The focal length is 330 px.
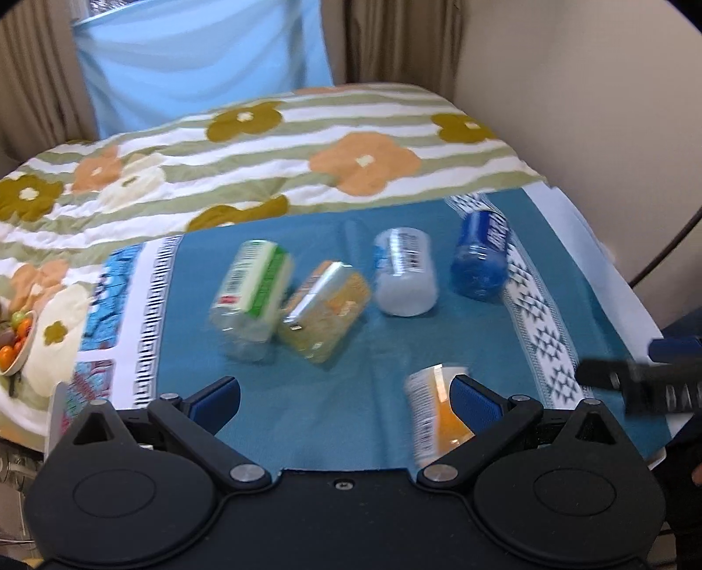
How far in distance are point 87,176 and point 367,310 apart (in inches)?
46.01

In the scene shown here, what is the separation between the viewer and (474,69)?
3.253 feet

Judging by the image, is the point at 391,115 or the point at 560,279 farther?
the point at 391,115

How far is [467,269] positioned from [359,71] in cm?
133.3

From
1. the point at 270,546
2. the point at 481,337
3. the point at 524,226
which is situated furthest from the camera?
the point at 524,226

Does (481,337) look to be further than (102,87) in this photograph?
No

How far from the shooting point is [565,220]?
1.262 ft

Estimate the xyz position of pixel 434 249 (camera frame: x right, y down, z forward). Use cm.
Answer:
(11.1, -6.8, 39.0)

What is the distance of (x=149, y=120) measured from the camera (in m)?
1.16

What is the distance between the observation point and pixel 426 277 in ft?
0.96

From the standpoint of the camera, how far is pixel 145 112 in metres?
1.12

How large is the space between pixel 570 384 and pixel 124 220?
99.6cm

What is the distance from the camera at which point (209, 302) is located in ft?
1.15

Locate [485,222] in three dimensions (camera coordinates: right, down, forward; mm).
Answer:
(154, -90, 326)

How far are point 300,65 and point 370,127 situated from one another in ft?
2.31

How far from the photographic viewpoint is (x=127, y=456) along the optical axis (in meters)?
0.06

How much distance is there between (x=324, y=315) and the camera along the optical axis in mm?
274

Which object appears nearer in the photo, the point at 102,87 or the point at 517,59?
the point at 517,59

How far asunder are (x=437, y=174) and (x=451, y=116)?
0.39 meters

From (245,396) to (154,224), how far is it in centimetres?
63.0

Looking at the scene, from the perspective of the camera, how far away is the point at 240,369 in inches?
12.06

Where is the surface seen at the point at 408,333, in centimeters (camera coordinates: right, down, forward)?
(6.4, 2.9, 32.4)

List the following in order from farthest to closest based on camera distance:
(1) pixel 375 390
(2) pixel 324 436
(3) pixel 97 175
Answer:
1. (3) pixel 97 175
2. (1) pixel 375 390
3. (2) pixel 324 436
